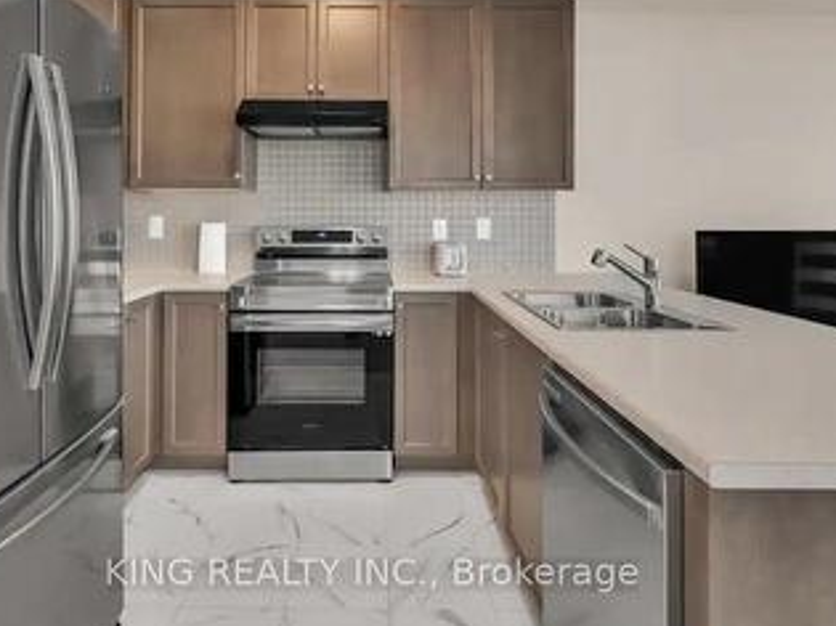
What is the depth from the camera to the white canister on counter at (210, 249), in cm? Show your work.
Edges: (213, 221), (212, 276)
Real size parallel to the image plane ≈ 28.5 cm
Size in pixels = sqrt((213 - 212)^2 + (276 - 221)^2) = 55 px
Focal length ≈ 730 px
Distance = focal length * real size / size in pixels = 730 * 28.5 / 55 = 378.3 cm
